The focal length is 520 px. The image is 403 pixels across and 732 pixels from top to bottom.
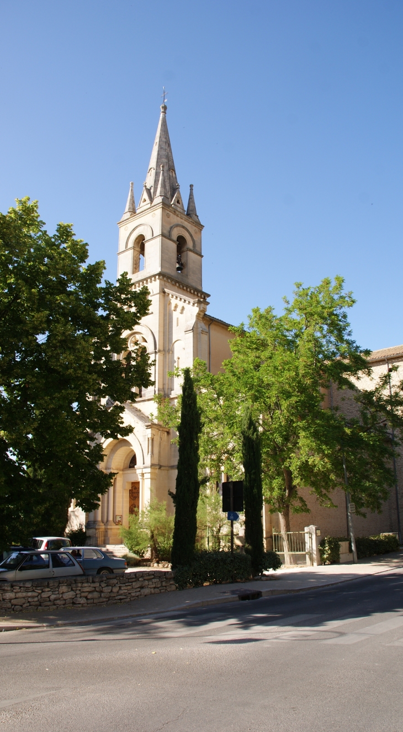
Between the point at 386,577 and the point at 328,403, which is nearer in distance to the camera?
the point at 386,577

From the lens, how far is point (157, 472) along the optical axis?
26344 millimetres

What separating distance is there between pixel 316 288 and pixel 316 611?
1578 centimetres

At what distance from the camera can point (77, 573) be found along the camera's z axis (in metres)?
14.9

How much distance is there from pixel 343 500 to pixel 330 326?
43.9 feet

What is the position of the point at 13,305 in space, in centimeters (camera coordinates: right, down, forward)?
(-477, -155, 1311)

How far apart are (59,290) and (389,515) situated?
1120 inches

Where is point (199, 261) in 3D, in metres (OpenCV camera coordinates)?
(-0.13, -6.86, 33.88)

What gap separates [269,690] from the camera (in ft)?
17.1

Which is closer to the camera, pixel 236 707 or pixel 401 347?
pixel 236 707

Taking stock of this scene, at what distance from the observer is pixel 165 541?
2134 centimetres

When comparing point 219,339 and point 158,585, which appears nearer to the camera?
point 158,585

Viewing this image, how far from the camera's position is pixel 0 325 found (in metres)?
12.6

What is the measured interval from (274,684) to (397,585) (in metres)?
10.2

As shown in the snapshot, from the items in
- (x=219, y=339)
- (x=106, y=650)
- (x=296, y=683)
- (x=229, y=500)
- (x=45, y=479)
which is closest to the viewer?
(x=296, y=683)

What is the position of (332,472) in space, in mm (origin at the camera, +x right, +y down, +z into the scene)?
(5337, 4344, 21109)

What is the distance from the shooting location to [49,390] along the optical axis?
12266 mm

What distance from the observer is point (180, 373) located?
85.2 feet

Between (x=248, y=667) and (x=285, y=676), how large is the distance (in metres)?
0.63

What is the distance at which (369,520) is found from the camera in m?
33.0

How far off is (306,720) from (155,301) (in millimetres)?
26681

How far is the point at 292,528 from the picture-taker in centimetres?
2670

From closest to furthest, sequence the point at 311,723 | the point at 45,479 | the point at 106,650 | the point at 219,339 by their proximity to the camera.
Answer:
the point at 311,723, the point at 106,650, the point at 45,479, the point at 219,339
